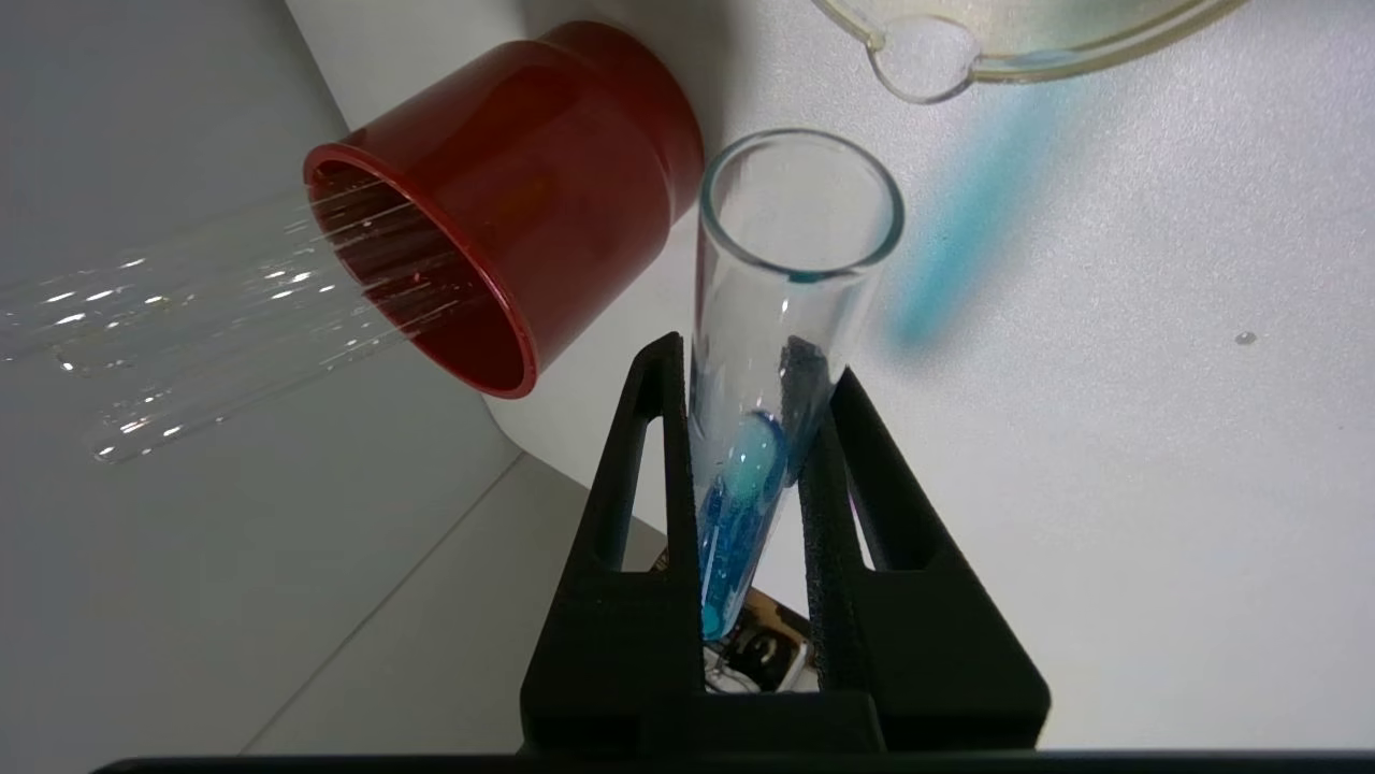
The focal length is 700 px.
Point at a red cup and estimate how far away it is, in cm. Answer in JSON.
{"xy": [541, 152], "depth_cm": 17.4}
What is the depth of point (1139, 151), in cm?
14.7
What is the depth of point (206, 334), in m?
0.343
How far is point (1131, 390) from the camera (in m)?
0.188
